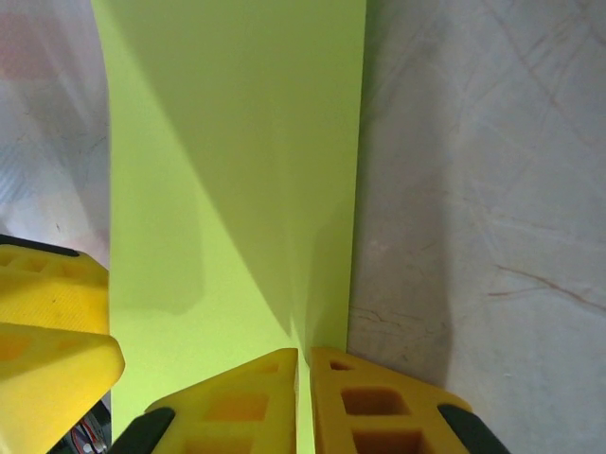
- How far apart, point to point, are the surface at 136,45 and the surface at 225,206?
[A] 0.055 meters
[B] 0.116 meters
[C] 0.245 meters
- [A]
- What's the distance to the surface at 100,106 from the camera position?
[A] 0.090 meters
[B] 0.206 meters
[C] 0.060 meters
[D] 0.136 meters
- [D]
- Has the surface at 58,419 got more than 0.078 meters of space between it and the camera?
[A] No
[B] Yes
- [B]
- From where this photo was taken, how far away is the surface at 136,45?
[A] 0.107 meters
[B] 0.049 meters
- [A]
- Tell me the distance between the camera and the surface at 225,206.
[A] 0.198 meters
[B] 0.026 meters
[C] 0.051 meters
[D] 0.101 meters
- [D]
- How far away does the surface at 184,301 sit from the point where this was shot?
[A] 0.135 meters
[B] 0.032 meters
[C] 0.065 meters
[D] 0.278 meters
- [A]
